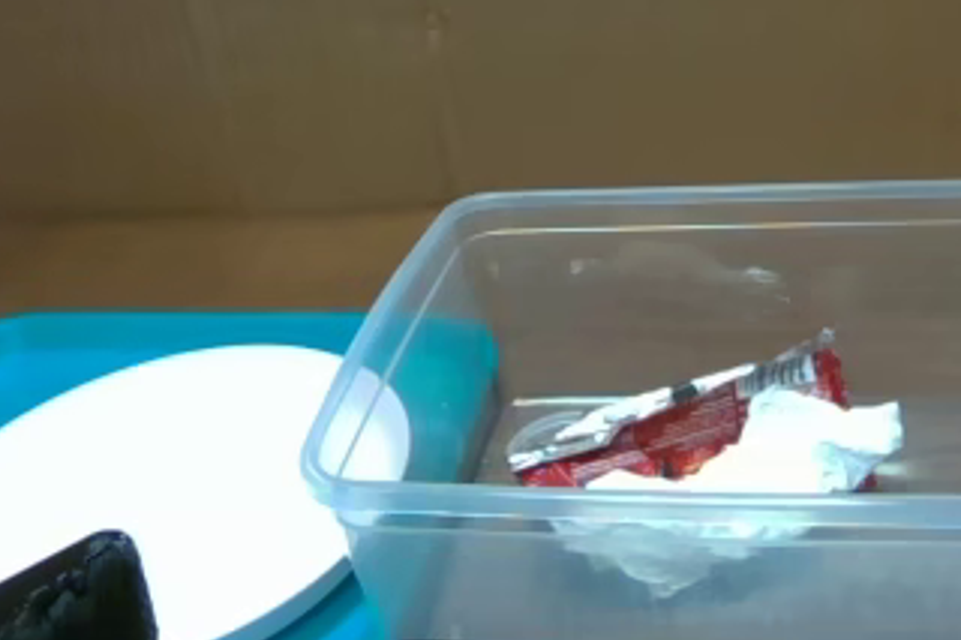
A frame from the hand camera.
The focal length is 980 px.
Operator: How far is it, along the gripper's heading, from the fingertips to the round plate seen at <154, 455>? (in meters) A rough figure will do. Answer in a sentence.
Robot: Depth-wise, along the approach, the round plate seen at <154, 455> lies in front of the fingers by 0.26 m.
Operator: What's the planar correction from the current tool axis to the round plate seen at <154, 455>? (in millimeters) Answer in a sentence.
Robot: In the gripper's own frame, pointing the fingers straight at the round plate seen at <154, 455> calls for a shift of 195 mm to the left and 187 mm down.
